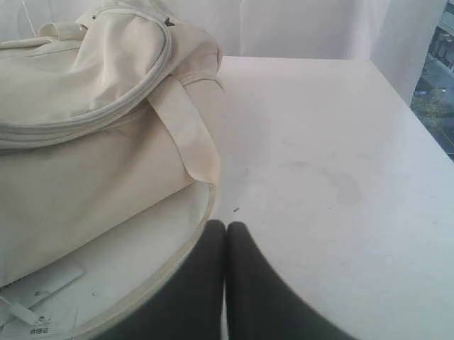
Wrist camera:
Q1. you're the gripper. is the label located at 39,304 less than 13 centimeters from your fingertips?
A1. No

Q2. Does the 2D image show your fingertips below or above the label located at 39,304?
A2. Above

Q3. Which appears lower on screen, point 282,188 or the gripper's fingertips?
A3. The gripper's fingertips

